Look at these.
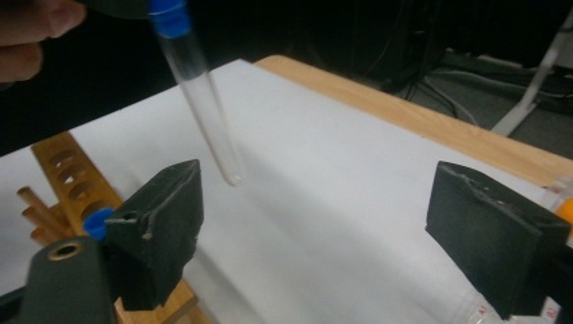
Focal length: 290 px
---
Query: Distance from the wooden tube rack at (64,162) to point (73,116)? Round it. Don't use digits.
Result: Sixty centimetres
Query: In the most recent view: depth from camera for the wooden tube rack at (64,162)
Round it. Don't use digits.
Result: Twenty-six centimetres
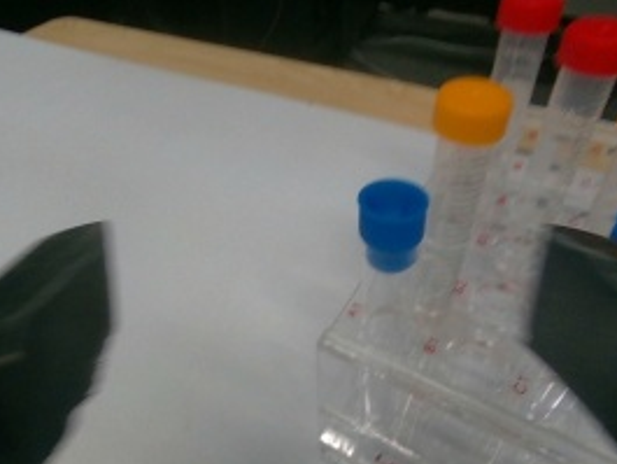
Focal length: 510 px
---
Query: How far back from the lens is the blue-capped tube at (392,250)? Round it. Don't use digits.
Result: Twelve centimetres
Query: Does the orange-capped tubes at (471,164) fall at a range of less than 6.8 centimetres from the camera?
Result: No
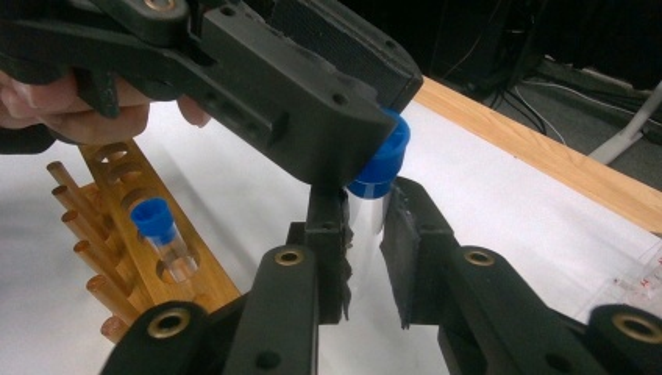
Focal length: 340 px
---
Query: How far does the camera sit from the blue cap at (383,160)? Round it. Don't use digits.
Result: Seven centimetres
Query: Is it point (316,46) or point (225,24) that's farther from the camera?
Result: Point (316,46)
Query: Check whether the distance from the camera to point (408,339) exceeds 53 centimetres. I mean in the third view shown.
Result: No
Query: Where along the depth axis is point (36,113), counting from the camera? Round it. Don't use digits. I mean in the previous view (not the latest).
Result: Thirty-nine centimetres
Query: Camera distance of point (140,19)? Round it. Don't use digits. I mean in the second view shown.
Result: One hundred fifty centimetres
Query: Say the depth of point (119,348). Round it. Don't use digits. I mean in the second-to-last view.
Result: Twenty-three centimetres
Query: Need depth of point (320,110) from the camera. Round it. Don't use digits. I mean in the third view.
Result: Seven centimetres
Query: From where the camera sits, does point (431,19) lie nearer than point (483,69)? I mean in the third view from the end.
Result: Yes
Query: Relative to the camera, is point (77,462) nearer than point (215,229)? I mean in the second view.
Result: Yes
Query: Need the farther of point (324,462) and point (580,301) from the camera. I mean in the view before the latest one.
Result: Point (324,462)
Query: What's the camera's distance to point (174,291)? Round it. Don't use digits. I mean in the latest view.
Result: Seventeen centimetres
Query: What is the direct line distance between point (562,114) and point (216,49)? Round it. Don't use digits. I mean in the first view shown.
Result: One hundred sixty-five centimetres
